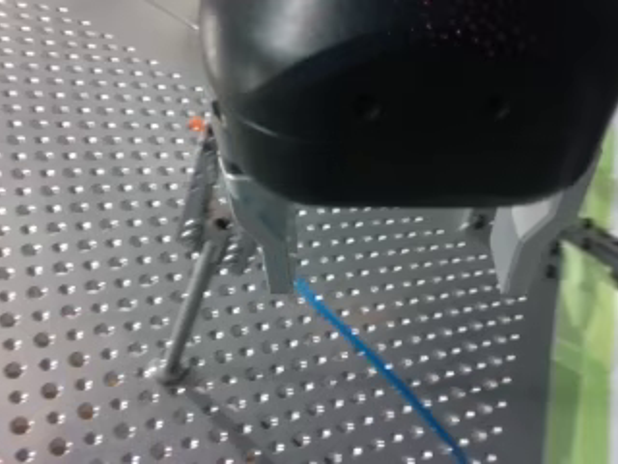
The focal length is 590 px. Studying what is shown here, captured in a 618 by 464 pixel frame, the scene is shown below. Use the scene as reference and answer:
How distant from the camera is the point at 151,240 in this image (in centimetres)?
36.5

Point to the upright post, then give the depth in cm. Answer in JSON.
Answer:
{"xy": [192, 294], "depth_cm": 26.3}

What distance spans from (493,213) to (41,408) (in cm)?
35.5

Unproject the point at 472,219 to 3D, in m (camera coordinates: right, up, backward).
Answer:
(0.133, 0.010, -0.471)

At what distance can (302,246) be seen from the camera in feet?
1.316

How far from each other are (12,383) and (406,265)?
254mm

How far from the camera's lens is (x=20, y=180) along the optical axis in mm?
362

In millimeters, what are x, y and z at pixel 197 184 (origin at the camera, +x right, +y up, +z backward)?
(-40, 17, -218)

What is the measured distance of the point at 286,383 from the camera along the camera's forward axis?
33.4 centimetres

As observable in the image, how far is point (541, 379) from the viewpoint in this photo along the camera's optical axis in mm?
398

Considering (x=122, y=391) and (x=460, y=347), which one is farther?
(x=460, y=347)

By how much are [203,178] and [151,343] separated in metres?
0.143

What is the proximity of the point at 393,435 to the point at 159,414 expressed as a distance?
13.3 centimetres

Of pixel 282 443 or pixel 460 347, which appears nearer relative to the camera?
pixel 282 443

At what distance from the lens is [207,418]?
30.8 cm

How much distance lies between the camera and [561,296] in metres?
0.457

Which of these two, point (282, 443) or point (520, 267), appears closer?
point (520, 267)

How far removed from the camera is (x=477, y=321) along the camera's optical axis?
0.412m
